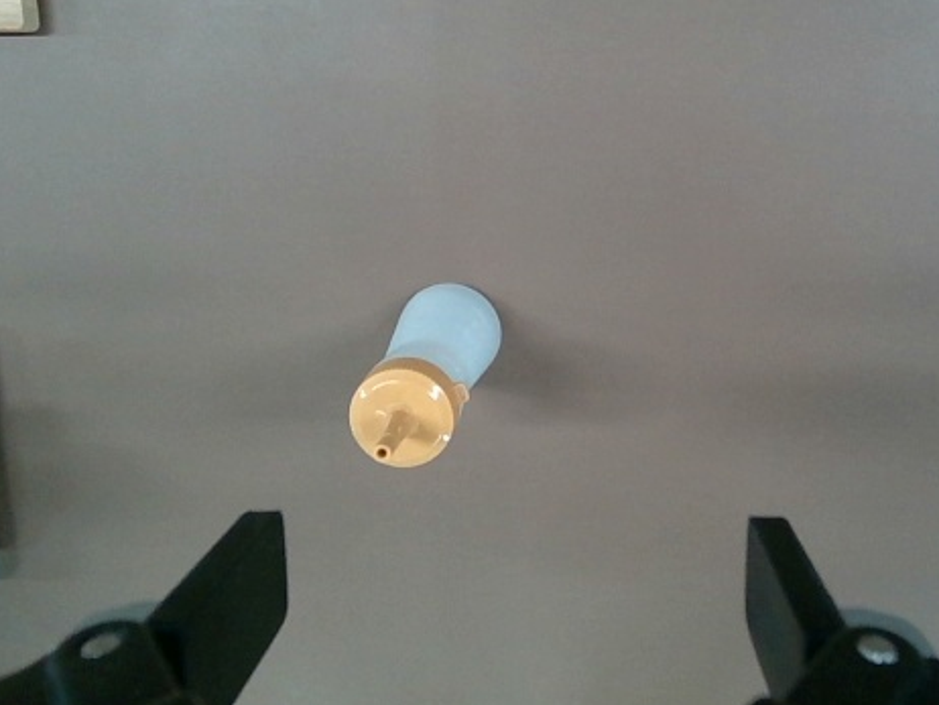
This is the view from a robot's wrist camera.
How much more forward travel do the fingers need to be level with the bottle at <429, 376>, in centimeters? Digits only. 22.8
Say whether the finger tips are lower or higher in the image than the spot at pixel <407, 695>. higher
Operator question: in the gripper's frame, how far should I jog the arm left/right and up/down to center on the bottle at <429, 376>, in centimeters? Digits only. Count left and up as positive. [5.9, -3.2]
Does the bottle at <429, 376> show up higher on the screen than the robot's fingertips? yes
